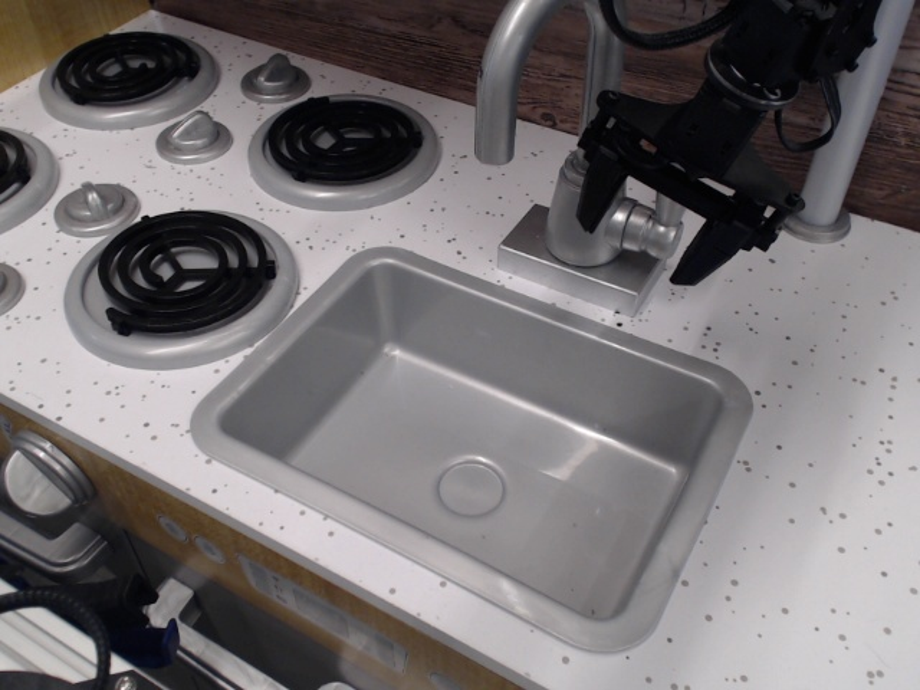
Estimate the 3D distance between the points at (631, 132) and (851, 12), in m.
0.11
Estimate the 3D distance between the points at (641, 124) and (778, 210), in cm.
7.2
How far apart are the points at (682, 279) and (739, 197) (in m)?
0.05
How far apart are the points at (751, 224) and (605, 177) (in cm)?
6.9
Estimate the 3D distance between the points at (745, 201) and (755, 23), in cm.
8.5
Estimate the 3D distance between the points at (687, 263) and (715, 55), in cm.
11.0
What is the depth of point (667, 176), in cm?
40.2
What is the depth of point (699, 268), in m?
0.42
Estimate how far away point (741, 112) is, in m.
0.36
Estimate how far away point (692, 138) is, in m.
0.38
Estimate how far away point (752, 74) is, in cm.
34.4
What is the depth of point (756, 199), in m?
0.40
